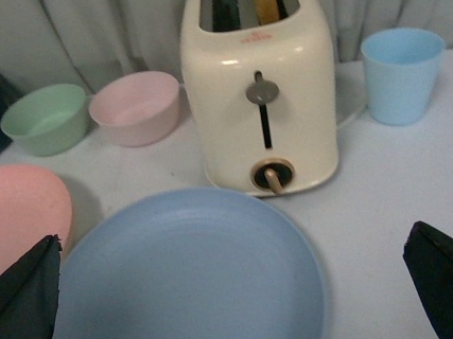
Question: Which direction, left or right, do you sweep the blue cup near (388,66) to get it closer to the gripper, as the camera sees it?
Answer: left

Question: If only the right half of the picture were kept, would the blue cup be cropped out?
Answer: no

